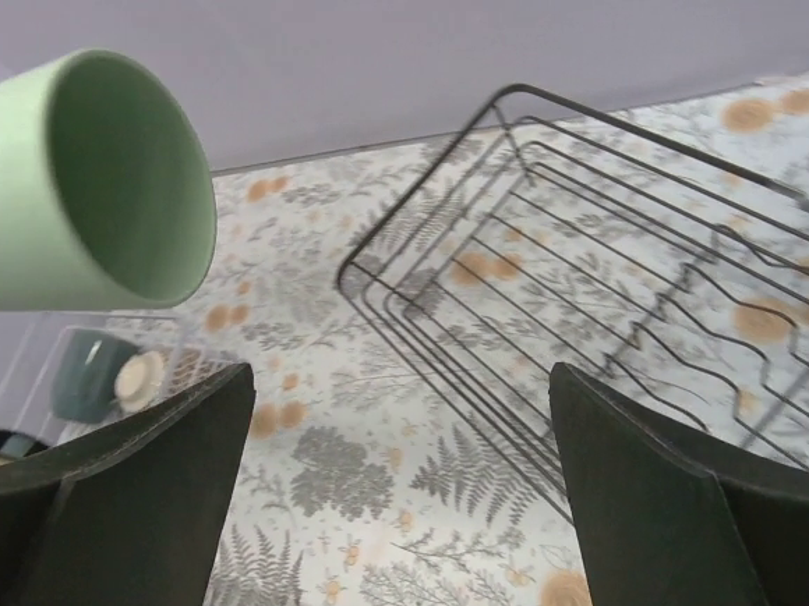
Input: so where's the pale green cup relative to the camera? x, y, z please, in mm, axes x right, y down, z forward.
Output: -125, -41, 214
